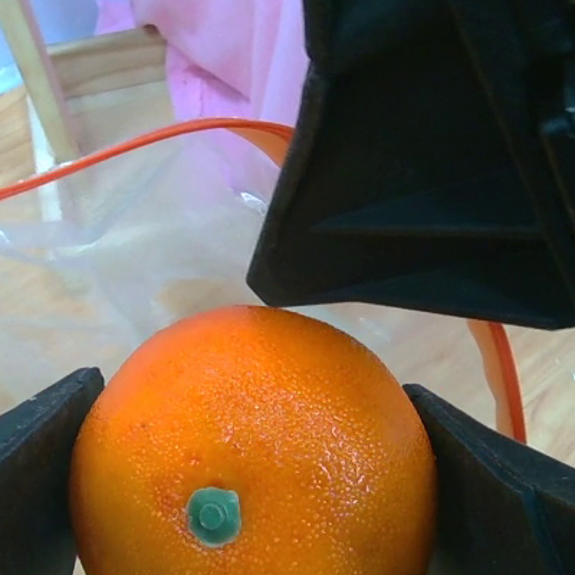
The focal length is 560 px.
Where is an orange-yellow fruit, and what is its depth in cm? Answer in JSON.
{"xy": [265, 404], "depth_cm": 9.8}
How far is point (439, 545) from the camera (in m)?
0.114
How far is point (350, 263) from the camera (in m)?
0.124
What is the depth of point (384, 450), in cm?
9.9
